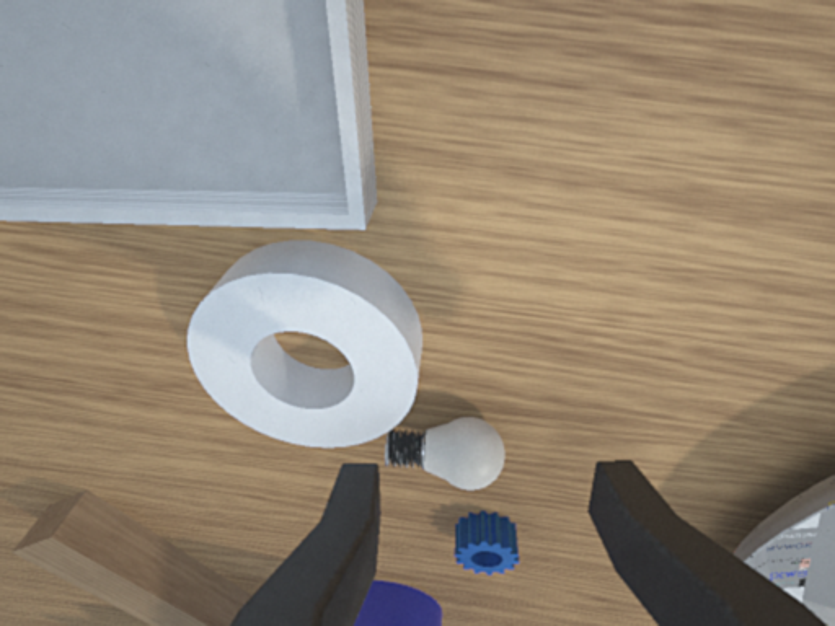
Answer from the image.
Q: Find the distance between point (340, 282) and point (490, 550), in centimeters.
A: 14.2 centimetres
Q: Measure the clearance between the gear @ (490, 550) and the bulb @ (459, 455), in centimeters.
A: 4.3 centimetres
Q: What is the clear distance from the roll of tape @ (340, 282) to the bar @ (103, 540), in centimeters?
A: 13.2 centimetres
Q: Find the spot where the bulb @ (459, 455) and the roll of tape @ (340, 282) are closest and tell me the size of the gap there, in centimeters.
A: 0.6 centimetres
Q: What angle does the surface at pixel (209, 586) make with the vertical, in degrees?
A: 0°
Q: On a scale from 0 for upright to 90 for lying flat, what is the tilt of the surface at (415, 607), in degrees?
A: 0°
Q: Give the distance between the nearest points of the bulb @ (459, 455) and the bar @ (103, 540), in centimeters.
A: 16.1 centimetres
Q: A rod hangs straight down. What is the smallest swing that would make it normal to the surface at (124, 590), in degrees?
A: 0°
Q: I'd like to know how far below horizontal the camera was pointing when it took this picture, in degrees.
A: 54°
